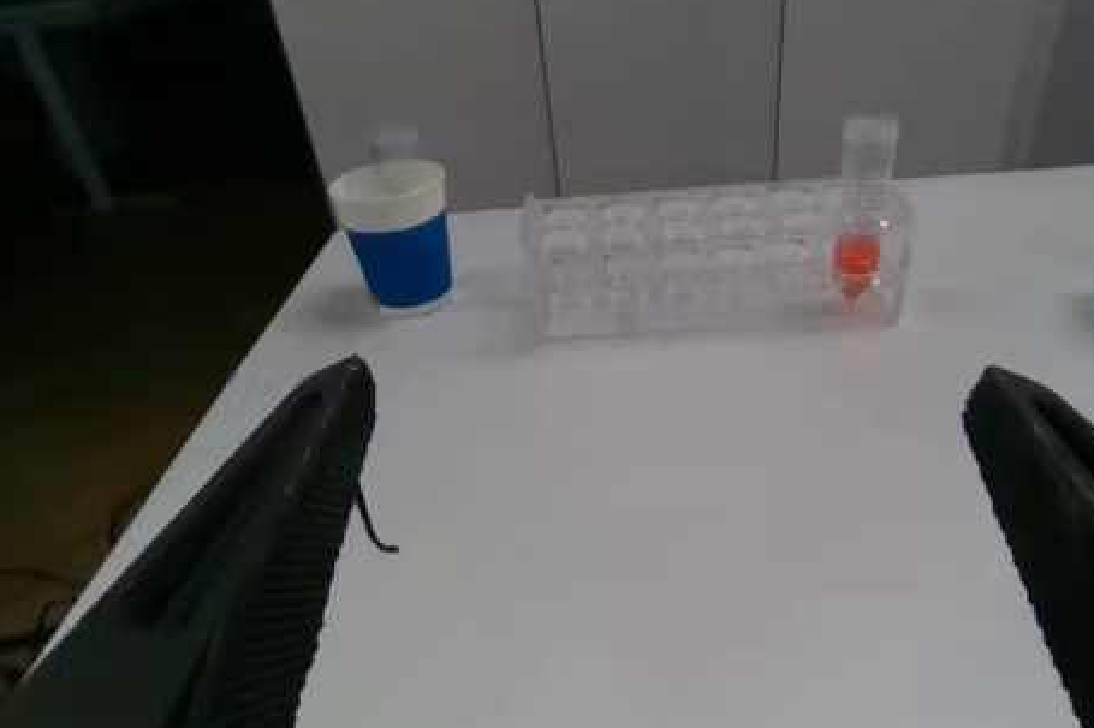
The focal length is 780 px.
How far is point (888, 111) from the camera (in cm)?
122.4
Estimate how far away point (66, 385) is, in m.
2.059
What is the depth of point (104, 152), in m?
3.180
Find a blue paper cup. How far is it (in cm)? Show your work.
Position in the image: (388, 198)
Opposite edges: (384, 165), (396, 313)
Span in the image = √((396 - 384)² + (313 - 165)²) = 148 px
Physical span ≈ 10.5 cm
Depth = focal length × physical span / span in the image = 780 × 10.5 / 148 = 55.3 cm
